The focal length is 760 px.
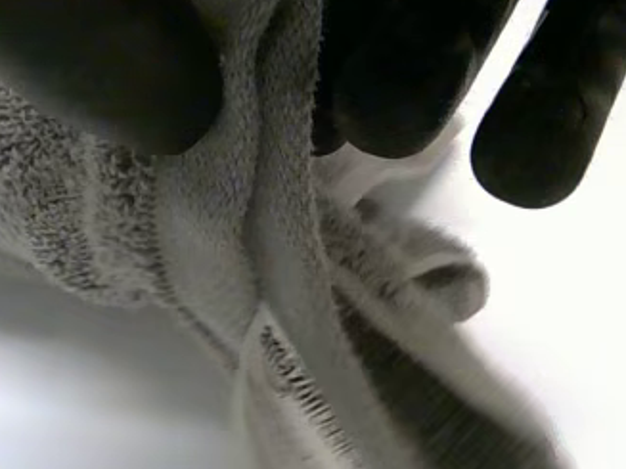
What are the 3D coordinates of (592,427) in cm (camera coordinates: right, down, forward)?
(11.4, 7.9, 31.4)

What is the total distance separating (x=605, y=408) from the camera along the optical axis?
0.325m

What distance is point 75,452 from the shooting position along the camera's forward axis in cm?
21.7

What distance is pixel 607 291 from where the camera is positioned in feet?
1.239

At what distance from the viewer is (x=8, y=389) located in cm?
22.1

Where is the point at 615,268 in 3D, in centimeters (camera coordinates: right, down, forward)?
(15.5, 1.7, 39.2)

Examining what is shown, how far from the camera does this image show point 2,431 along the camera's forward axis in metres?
0.214

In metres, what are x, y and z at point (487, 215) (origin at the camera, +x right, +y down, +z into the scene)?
(0.086, -0.010, 0.376)

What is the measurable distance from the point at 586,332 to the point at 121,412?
22.1 cm

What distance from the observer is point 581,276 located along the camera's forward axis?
377 millimetres

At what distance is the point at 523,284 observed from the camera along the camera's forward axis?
35.5 centimetres

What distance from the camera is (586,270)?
15.01 inches

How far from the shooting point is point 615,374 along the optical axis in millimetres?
341
